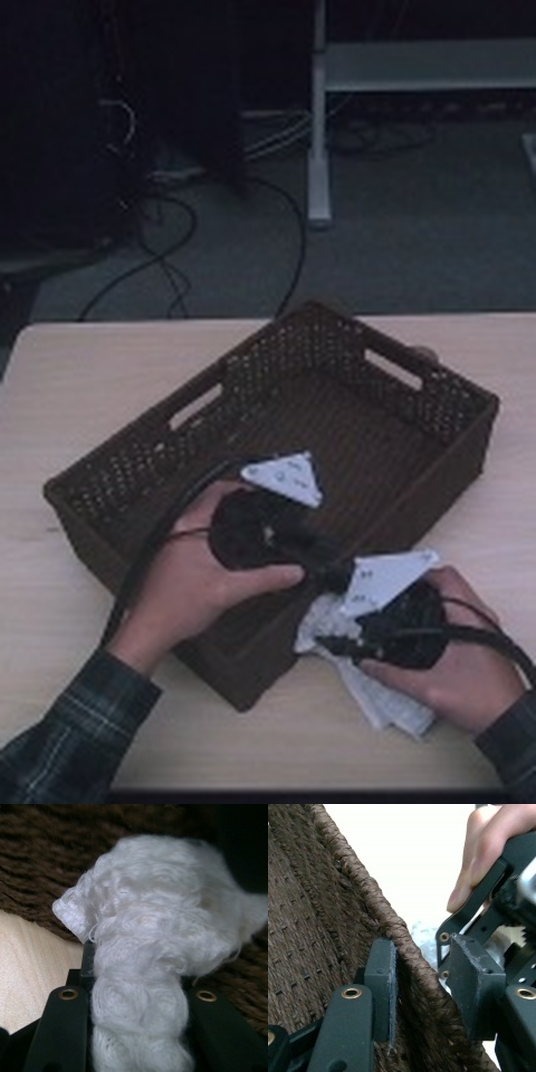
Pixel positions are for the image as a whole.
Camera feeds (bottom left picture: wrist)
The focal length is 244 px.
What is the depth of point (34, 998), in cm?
13.4
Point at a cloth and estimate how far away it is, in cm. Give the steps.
Position in the image: (153, 916)
Opposite edges: (92, 1045), (199, 841)
Apparent size = √((199 − 92)² + (1045 − 841)²) = 230 px
Physical size ≈ 5.9 cm
Distance from the camera = focal length × physical size ÷ apparent size = 244 × 5.9 ÷ 230 = 6.3 cm
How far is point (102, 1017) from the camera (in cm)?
6.5
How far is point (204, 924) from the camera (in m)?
0.06
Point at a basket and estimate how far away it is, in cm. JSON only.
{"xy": [58, 849], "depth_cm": 9.0}
